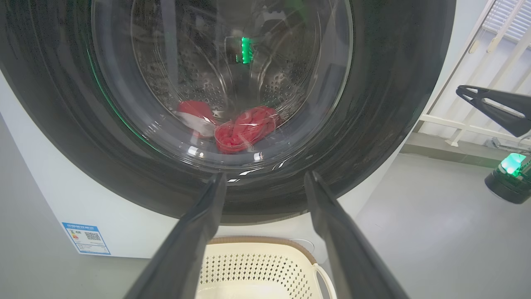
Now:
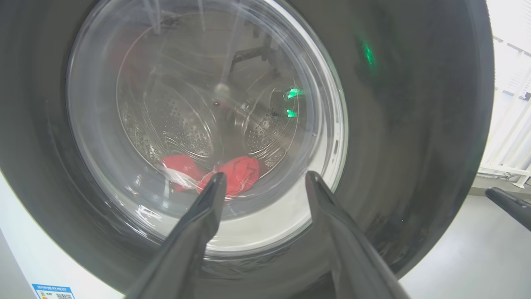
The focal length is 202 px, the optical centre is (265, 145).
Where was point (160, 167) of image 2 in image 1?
[178, 114]
